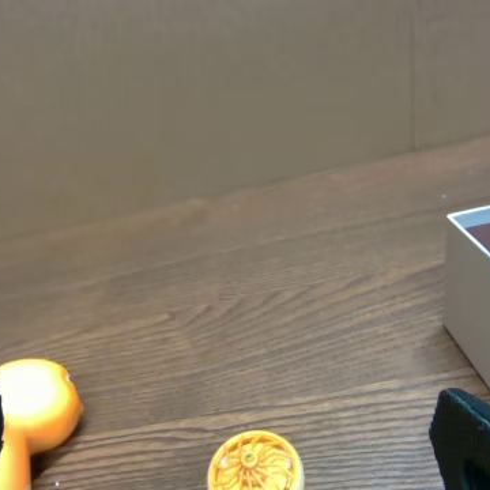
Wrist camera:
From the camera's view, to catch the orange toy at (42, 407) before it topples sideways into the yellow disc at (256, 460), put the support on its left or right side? Right.
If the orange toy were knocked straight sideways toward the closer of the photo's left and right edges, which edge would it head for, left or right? Left.
